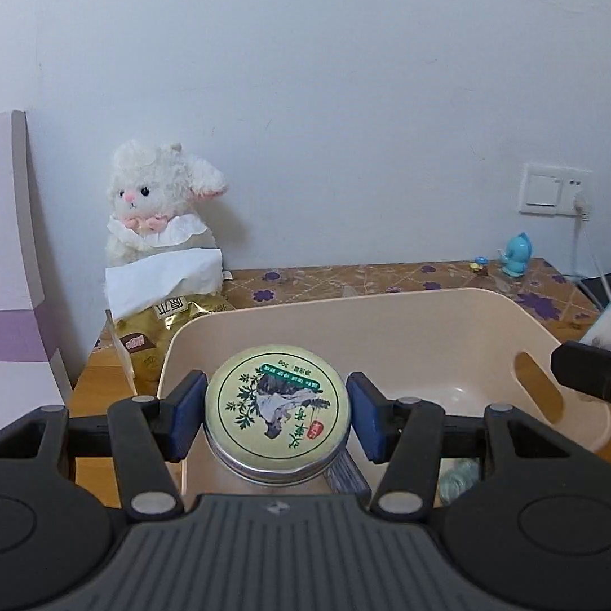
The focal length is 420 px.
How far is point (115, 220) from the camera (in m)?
0.50
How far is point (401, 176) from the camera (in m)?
0.60
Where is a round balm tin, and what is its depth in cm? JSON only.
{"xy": [275, 404], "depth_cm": 13.3}
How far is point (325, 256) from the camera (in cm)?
65.2
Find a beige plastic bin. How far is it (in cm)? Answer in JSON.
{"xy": [447, 348], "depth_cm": 37.9}
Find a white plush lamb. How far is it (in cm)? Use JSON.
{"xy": [153, 185], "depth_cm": 47.8}
